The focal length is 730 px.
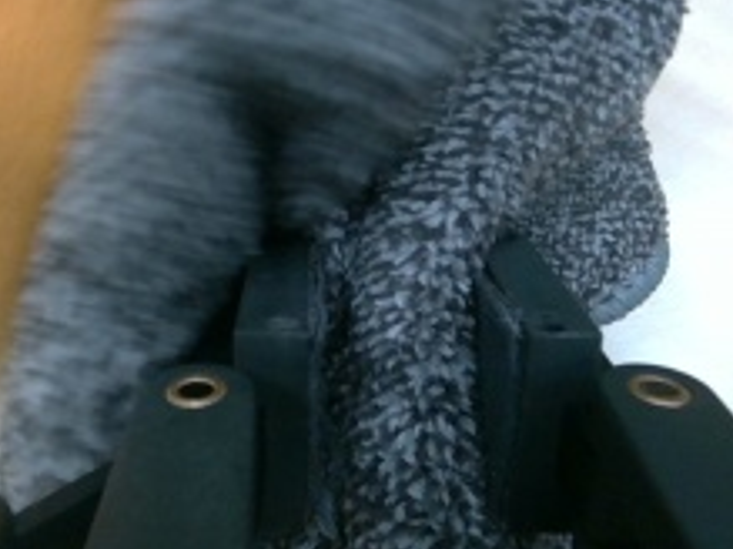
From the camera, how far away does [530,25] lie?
0.087 meters

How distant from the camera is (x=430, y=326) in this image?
0.085m

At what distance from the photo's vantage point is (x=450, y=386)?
0.281ft

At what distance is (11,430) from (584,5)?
0.289 ft

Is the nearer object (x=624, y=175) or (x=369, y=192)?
(x=369, y=192)

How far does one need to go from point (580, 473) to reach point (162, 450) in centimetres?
4.3

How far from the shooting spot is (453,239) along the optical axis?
0.086 m

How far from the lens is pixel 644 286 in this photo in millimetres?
132

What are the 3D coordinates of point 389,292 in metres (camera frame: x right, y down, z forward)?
(0.003, 0.002, 0.085)

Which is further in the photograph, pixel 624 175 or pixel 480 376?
pixel 624 175

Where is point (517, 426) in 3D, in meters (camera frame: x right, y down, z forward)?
(0.016, 0.016, 0.078)

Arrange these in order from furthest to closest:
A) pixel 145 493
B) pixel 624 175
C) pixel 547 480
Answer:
pixel 624 175 → pixel 547 480 → pixel 145 493

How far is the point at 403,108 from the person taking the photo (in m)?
0.084

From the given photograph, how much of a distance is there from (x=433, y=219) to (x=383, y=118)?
0.043ft

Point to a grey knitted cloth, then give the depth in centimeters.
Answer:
(483,162), 8.7 centimeters

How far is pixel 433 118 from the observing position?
0.285 ft

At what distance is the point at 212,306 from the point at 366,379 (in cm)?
2.1

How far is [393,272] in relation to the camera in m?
0.086
